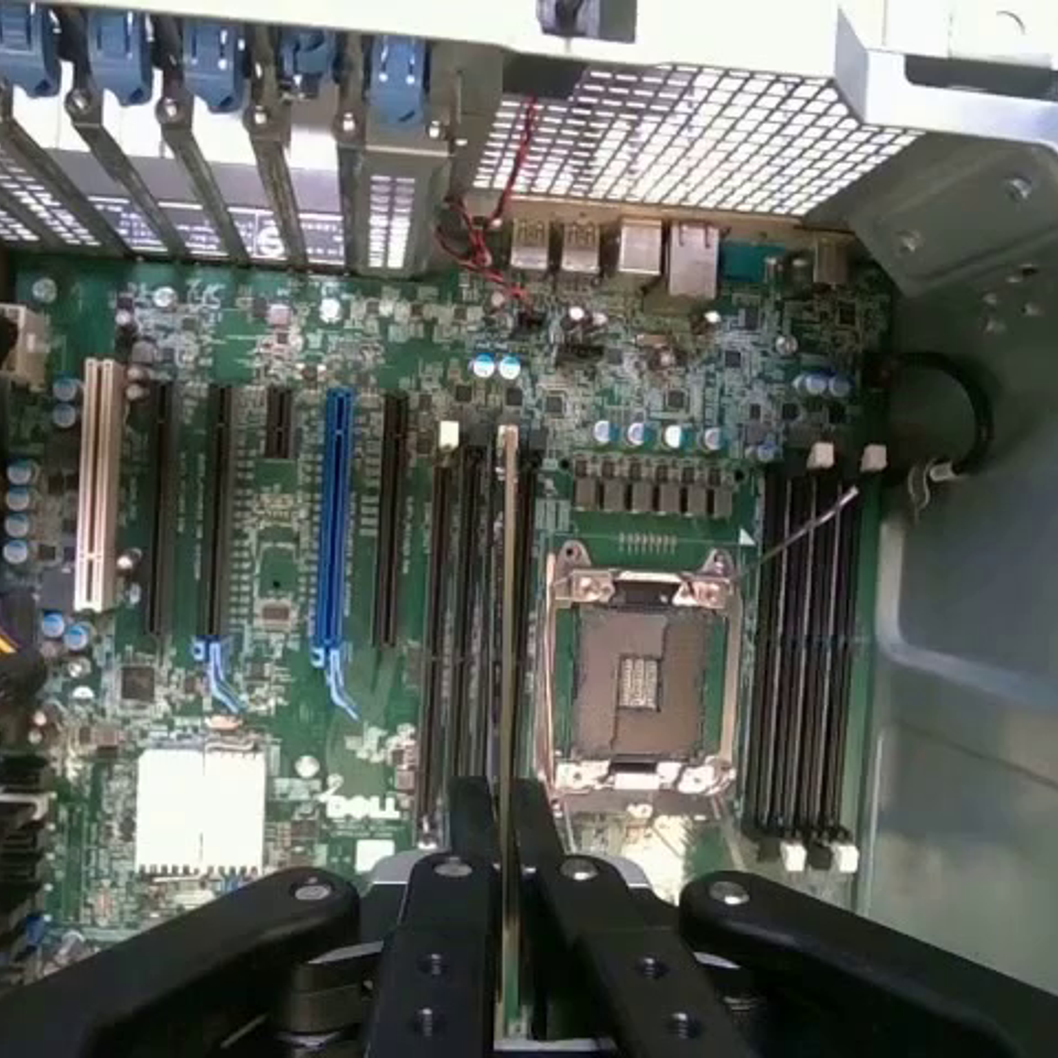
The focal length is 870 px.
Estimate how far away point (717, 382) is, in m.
0.322
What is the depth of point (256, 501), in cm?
31.1
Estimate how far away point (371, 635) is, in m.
0.315
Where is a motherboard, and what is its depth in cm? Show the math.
Position in the image: (355, 541)
Endpoints: (36, 603), (768, 585)
Span in pixels = √((768 - 36)² + (603 - 585)²) = 732 px
Actual span ≈ 26.5 cm
Distance from the camera = focal length · actual span / span in pixels = 870 · 26.5 / 732 = 31.5 cm
